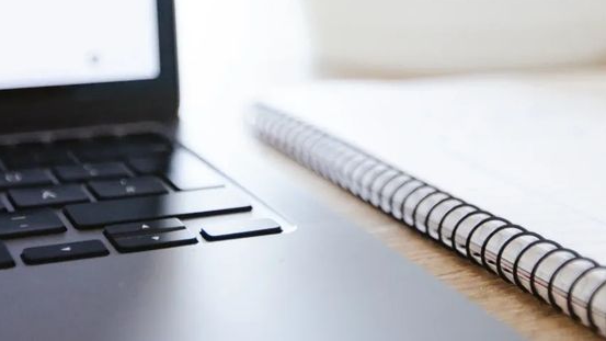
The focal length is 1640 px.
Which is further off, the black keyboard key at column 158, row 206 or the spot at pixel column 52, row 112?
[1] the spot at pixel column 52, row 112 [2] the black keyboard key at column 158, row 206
1
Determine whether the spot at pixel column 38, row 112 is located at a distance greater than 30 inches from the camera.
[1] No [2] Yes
1
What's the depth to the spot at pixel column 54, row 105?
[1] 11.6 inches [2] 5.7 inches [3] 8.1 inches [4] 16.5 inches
4
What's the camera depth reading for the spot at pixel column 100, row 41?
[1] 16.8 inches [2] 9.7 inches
1
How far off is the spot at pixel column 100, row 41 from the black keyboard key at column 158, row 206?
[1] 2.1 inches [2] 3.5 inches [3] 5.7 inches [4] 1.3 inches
2
